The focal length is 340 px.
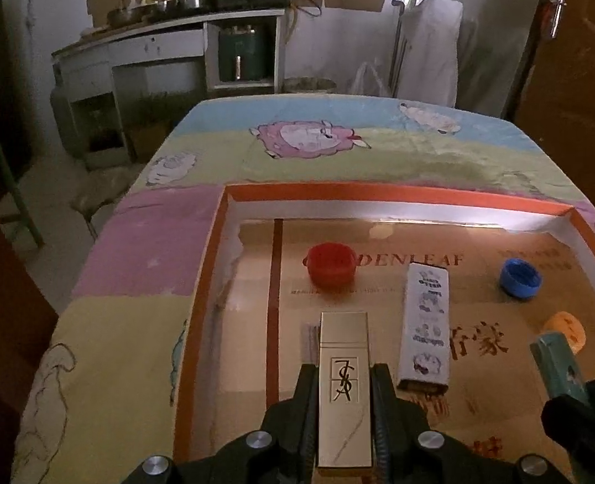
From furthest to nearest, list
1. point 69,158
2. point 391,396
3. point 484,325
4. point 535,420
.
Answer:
point 69,158, point 484,325, point 535,420, point 391,396

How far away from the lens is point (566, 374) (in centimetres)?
9.8

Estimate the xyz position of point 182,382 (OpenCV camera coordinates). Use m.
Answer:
(-0.050, 0.057, 0.129)

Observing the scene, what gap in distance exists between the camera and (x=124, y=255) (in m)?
0.230

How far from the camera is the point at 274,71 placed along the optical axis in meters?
1.425

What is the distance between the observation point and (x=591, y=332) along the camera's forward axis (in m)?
0.166

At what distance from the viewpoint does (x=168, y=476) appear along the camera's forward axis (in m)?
0.061

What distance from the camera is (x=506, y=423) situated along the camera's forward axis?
13.2 centimetres

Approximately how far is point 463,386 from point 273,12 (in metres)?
1.500

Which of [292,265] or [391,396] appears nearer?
[391,396]

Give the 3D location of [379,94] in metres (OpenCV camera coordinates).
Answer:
(0.288, -0.564, 1.177)

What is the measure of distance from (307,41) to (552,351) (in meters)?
1.951

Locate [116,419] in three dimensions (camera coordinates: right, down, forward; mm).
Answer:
(-98, 86, 141)

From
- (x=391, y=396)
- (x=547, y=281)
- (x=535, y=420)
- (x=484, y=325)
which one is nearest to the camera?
(x=391, y=396)

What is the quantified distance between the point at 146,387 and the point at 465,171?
0.346 meters

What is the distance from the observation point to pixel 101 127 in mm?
1594

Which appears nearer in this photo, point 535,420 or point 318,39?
point 535,420

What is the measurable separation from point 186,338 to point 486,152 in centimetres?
40.1

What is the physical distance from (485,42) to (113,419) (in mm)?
1721

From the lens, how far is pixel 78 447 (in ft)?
0.414

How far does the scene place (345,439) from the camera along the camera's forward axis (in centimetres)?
9.3

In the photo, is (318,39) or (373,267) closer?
(373,267)

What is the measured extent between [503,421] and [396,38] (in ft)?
6.638
